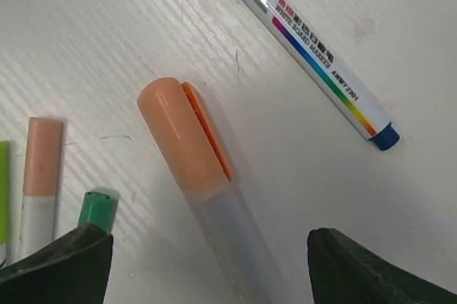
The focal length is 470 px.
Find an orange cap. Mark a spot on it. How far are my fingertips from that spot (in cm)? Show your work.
Where the fingertips would meet: pixel (207, 233), depth ≈ 14.9 cm
Orange cap: pixel (172, 106), depth ≈ 16.5 cm
Ahead = object depth - fingertip depth = 16.5 - 14.9 = 1.6 cm
Right of the fingertips ≈ -1.3 cm
Down from the fingertips ≈ -4.3 cm
Straight-line distance = √(ahead² + right² + down²) = √(1.6² + (-1.3)² + (-4.3)²) = 4.8 cm
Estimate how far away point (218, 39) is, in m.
0.178
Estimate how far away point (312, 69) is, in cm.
17.0
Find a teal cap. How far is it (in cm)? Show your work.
Location: (100, 203)
Opposite edges: (83, 206), (114, 213)
Size in pixels = √((114 - 83)² + (213 - 206)²) = 32 px
True size ≈ 1.3 cm
Distance = focal length × true size / size in pixels = 470 × 1.3 / 32 = 19.1 cm
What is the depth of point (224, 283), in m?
0.193
